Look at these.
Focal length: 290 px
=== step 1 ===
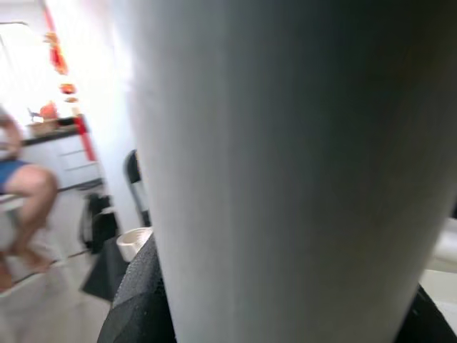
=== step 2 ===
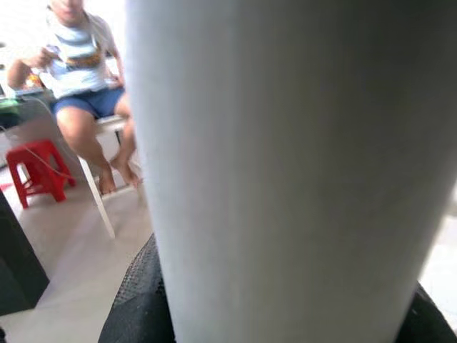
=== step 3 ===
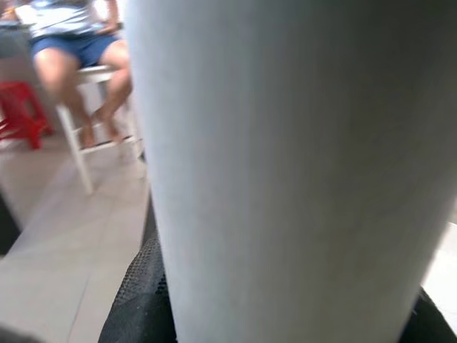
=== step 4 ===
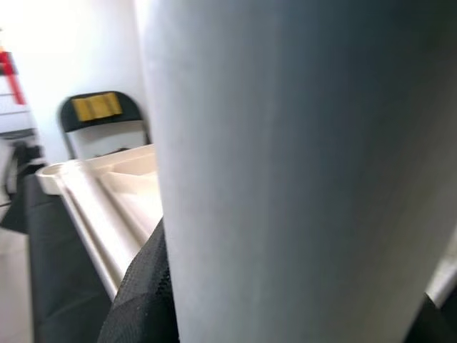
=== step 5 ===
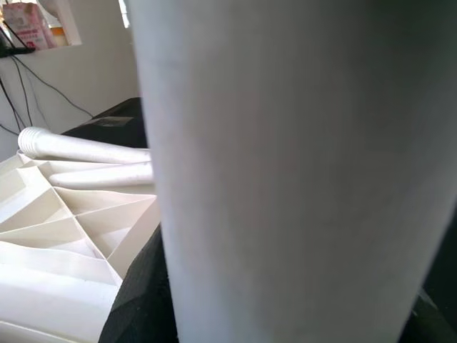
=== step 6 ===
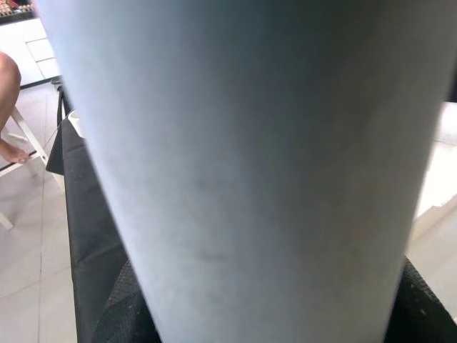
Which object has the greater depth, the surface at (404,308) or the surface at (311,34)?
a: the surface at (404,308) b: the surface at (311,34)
a
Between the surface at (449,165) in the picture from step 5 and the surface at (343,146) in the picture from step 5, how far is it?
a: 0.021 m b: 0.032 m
a
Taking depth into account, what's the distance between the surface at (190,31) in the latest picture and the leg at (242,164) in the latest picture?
0.021 m
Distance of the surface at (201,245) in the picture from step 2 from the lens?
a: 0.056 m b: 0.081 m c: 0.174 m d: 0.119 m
a
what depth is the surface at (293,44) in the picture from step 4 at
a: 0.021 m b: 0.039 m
b
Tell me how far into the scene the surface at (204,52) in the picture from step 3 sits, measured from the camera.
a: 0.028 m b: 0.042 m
b
